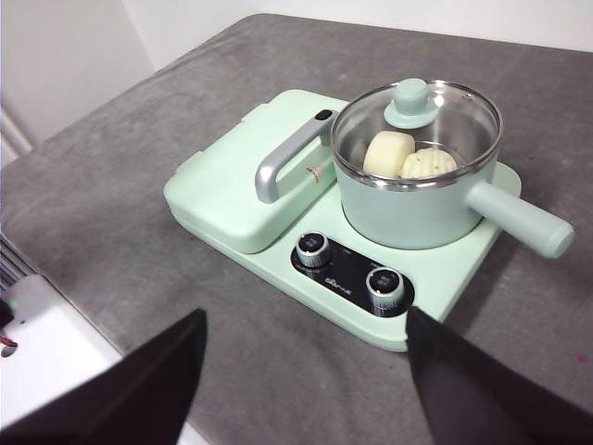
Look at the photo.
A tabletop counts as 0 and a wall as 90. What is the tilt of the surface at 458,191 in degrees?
86 degrees
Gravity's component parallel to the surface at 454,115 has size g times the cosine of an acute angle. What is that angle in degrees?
32 degrees
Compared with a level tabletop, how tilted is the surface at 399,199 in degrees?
89 degrees
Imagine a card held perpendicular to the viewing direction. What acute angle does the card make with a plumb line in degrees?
45 degrees
